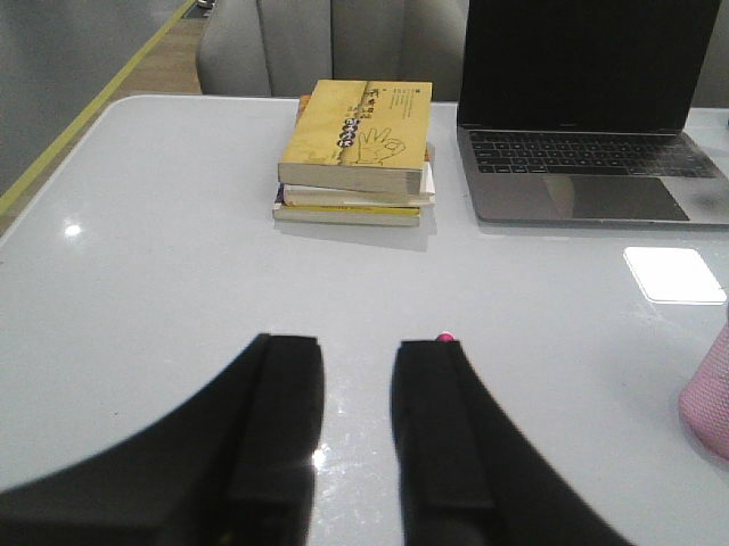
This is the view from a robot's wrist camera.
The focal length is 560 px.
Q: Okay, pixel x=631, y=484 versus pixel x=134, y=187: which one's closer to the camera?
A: pixel x=631, y=484
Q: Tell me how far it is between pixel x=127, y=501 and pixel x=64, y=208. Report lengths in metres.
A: 0.609
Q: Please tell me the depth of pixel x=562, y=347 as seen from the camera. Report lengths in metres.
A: 0.461
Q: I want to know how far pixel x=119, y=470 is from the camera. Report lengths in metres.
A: 0.068
